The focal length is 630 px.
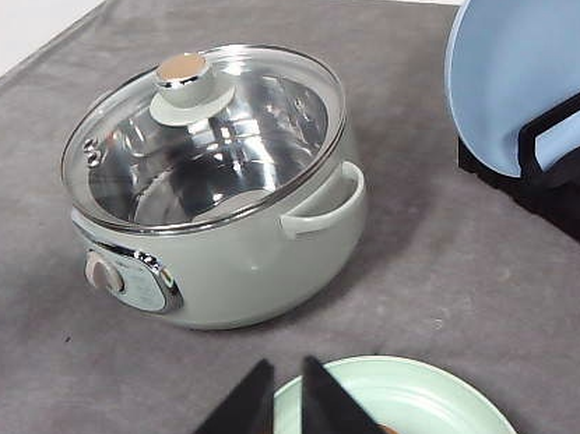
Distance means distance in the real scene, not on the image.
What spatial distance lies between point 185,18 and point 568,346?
29.80 inches

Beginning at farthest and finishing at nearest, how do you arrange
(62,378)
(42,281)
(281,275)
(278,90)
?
1. (42,281)
2. (278,90)
3. (62,378)
4. (281,275)

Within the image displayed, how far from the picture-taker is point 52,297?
1.999ft

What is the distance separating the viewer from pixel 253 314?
49.8cm

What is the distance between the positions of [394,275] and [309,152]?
0.453 ft

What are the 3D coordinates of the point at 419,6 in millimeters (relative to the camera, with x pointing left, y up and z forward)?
(-176, 285, 864)

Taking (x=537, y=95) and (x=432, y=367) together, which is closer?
(x=432, y=367)

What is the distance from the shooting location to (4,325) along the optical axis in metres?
0.596

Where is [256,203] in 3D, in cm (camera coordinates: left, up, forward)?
(2.4, 1.0, 44.3)

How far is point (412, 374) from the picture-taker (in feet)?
1.483

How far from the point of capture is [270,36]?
893 millimetres

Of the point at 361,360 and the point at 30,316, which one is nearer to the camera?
the point at 361,360

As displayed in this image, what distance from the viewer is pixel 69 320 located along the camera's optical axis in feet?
1.915

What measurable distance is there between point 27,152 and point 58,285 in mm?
259

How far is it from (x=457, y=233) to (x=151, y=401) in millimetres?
298

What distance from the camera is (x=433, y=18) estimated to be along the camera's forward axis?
83.5 centimetres

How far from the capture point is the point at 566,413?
430 millimetres

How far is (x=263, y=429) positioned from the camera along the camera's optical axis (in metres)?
0.088

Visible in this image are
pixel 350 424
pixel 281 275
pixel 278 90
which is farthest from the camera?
pixel 278 90

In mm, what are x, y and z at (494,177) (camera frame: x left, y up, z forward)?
(-189, 36, 588)

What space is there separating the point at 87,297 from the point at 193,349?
13.6 cm

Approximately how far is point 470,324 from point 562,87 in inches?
9.72
